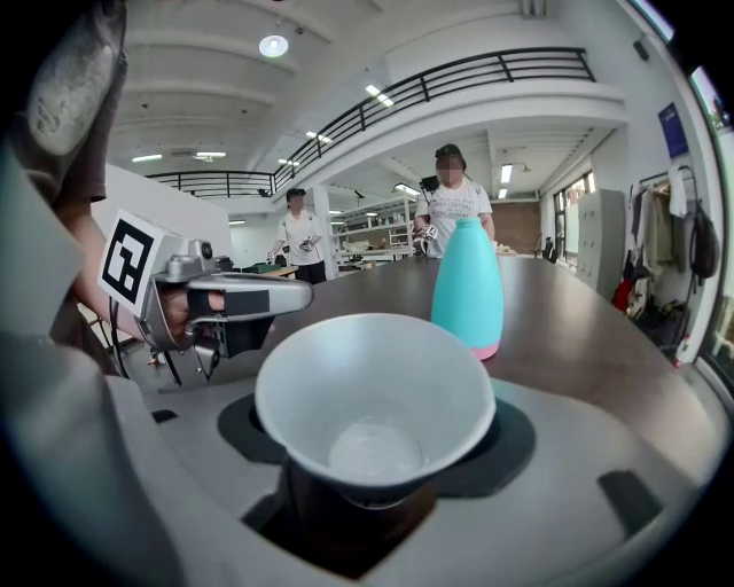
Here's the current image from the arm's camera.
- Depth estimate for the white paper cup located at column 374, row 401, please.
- 11 centimetres
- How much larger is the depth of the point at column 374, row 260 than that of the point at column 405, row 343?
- 368 centimetres
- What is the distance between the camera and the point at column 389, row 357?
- 10 centimetres
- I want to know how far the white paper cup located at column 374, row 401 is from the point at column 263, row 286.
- 11 centimetres
